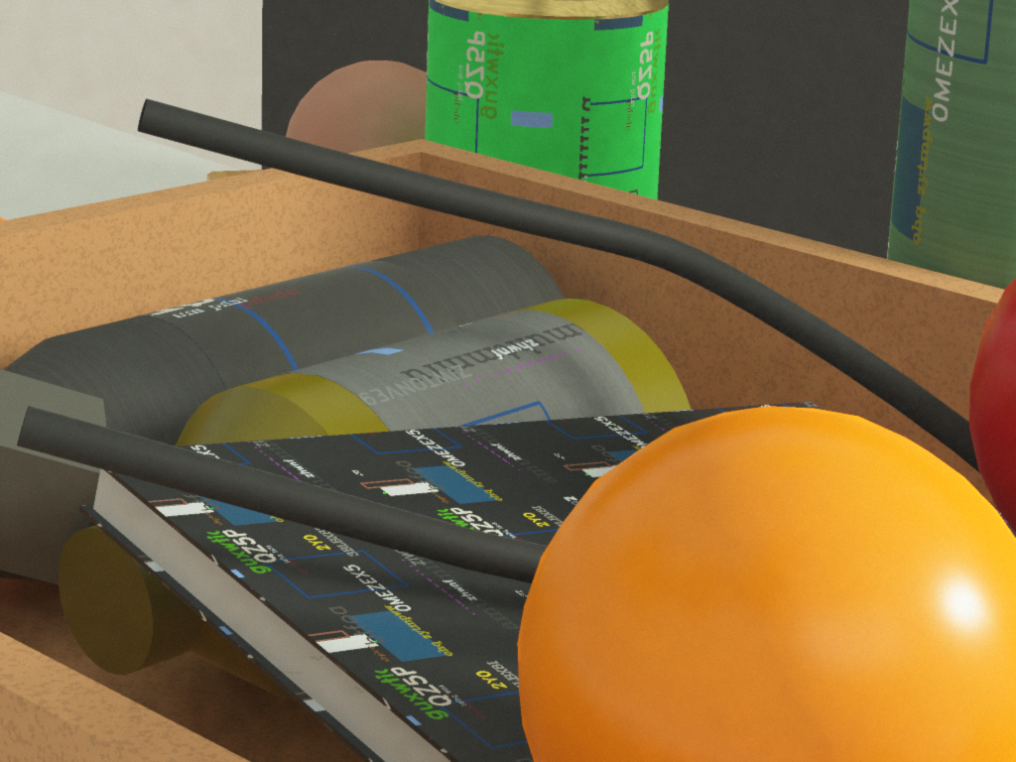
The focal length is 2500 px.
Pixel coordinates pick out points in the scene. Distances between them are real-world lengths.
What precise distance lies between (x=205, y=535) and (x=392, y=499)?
4.6 centimetres

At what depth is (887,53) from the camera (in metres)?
2.92

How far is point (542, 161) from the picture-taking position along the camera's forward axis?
75.2 centimetres

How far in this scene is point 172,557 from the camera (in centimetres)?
43.9

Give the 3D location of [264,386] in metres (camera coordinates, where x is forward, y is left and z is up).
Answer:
(0.517, 0.050, -0.001)

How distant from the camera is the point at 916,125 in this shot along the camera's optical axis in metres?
0.61

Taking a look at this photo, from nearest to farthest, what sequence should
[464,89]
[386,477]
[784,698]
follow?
[784,698] → [386,477] → [464,89]

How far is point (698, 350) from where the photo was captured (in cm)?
64.6

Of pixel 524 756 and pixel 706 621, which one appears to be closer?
pixel 706 621

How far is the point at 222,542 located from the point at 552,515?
74mm

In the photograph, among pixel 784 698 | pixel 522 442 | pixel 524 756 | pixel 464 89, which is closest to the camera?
pixel 784 698

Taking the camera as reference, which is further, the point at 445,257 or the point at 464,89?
the point at 464,89

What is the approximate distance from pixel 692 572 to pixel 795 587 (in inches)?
0.54

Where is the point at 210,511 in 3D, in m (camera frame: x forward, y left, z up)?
(0.442, 0.053, -0.023)

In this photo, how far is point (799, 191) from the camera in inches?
118.45

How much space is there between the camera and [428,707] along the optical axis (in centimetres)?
39.1

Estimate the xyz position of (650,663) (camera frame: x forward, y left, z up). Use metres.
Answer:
(0.324, -0.018, -0.037)

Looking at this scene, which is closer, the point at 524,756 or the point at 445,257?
the point at 524,756

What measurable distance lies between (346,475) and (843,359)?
114 millimetres

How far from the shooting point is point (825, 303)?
615 mm

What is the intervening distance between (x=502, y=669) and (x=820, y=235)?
264.2 centimetres

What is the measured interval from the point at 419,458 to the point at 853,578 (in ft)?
0.59

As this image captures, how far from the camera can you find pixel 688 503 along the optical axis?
1.085 ft
